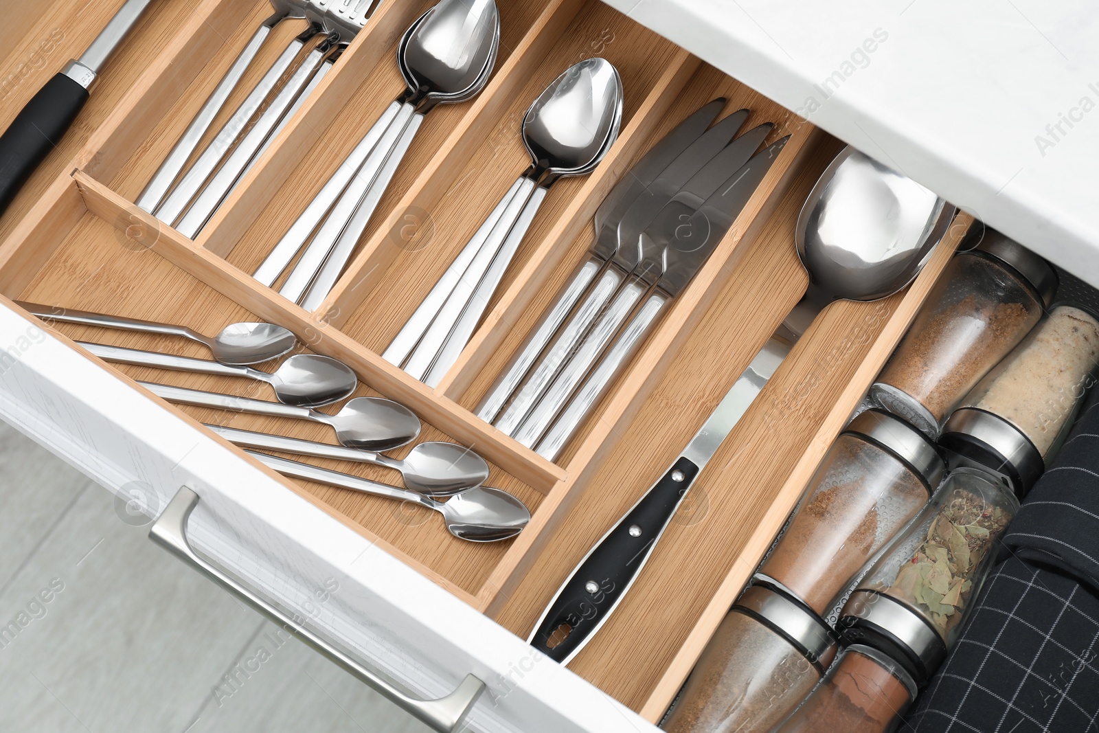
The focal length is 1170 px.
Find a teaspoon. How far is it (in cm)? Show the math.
Pixel: (413, 468)
Edges: (207, 426), (486, 475)
Span in pixels = sqrt((486 - 207)^2 + (475 - 426)^2) = 283 px
Actual span ≈ 14.2 cm
Depth = focal length * actual span / span in pixels = 1170 * 14.2 / 283 = 58.7 cm
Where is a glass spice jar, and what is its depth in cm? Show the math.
Pixel: (932, 573)
Edges: (882, 648), (994, 477)
Span in pixels = sqrt((994 - 882)^2 + (648 - 477)^2) = 204 px
Actual span ≈ 9.8 cm
Depth = focal length * actual span / span in pixels = 1170 * 9.8 / 204 = 56.2 cm
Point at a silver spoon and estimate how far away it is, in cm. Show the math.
Pixel: (840, 263)
Edges: (545, 650), (906, 179)
Span in pixels = sqrt((906 - 545)^2 + (650 - 179)^2) = 593 px
Actual span ≈ 30.0 cm
Depth = focal length * actual span / span in pixels = 1170 * 30.0 / 593 = 59.2 cm
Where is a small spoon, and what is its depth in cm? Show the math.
Pixel: (494, 245)
Edges: (411, 373), (611, 65)
Span in pixels = sqrt((611 - 411)^2 + (373 - 65)^2) = 367 px
Actual span ≈ 19.7 cm
Depth = focal length * actual span / span in pixels = 1170 * 19.7 / 367 = 62.8 cm
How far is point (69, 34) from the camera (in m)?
0.66
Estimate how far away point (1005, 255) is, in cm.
59.2
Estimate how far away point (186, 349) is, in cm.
60.6
